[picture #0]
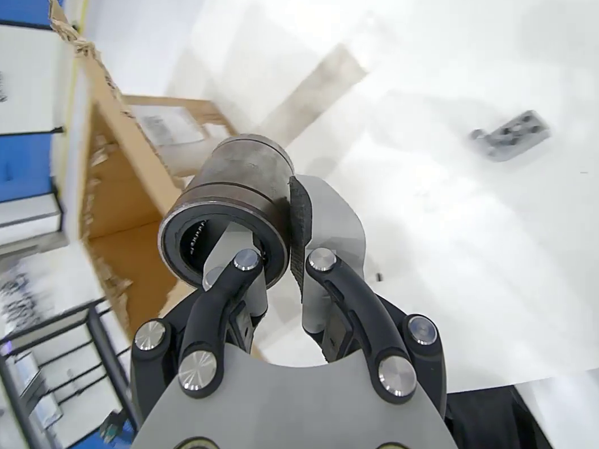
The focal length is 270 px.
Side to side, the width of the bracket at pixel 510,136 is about 0.026 m.
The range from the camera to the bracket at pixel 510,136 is 0.197 m.
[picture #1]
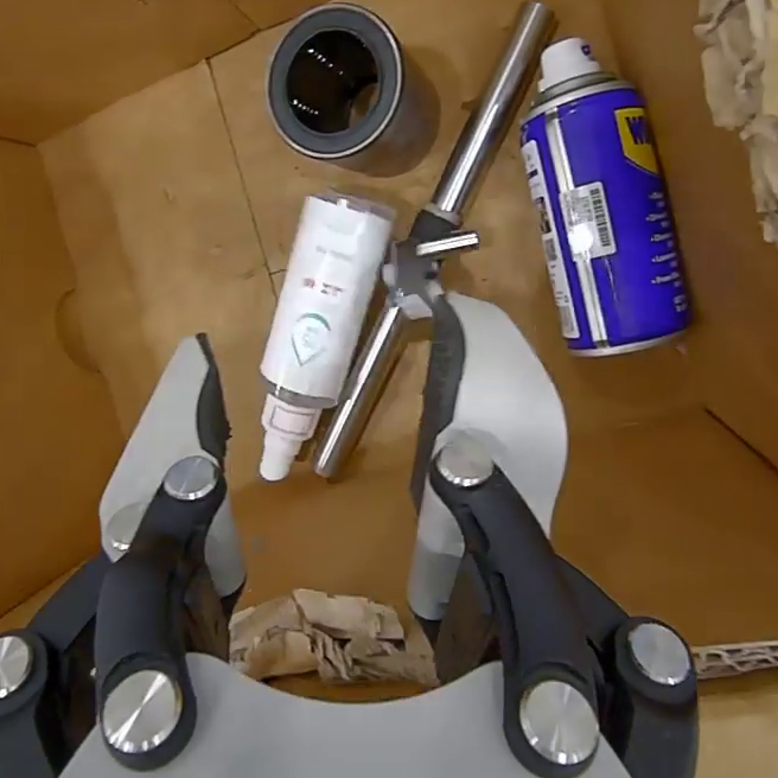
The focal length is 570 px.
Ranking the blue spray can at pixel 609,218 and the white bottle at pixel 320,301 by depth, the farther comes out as the white bottle.
